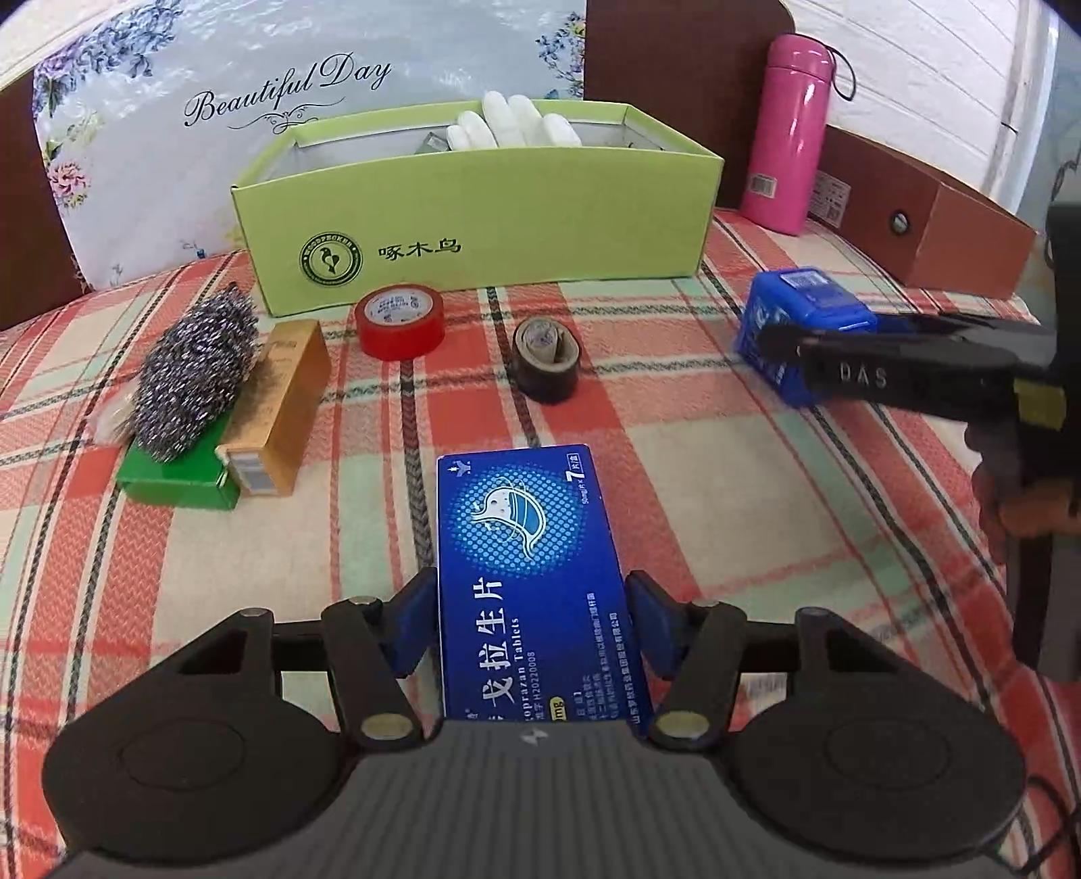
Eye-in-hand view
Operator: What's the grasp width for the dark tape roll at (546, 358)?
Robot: 33 millimeters
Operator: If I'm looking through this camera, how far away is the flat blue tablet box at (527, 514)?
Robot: 158 millimeters
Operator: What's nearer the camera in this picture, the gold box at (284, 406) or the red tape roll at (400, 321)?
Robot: the gold box
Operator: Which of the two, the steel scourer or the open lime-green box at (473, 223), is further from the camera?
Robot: the open lime-green box
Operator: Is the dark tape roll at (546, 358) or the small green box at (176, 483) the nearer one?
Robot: the small green box
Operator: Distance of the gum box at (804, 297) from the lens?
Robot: 217 millimeters
